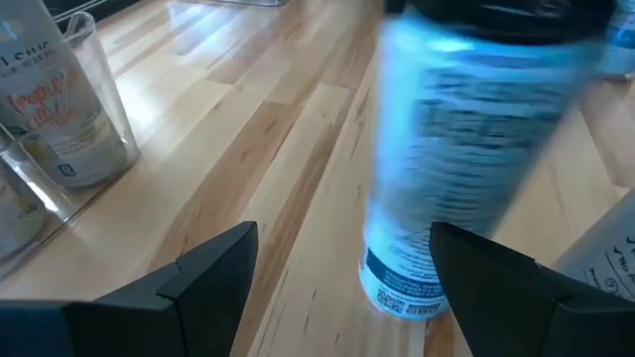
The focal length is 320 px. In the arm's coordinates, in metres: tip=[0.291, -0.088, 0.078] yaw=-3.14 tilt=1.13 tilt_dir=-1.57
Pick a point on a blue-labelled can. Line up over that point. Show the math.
Blue-labelled can: pixel (446, 188)
Going straight down, the gripper lands at: (336, 334)
Error right in the image ≈ 0.029 m
Error up in the image ≈ 0.004 m
Image right, in the arm's axes = (cos(yaw), sin(yaw)) = (cos(-3.14), sin(-3.14)) = (-1.000, -0.002)
Image up, in the arm's axes = (-sin(yaw), cos(yaw)) = (0.002, -1.000)
Move = error right × image right + error up × image up = 0.029 × (-1.000, -0.002) + 0.004 × (0.002, -1.000) = (-0.029, -0.004) m
New position = tip + move = (0.291, -0.088) + (-0.029, -0.004) = (0.262, -0.092) m
Length of the move = √((-0.029)² + (-0.004)²) = 0.029 m
Lined up before the move (within 0.02 m)? 0.029 ≥ 0.02, so no
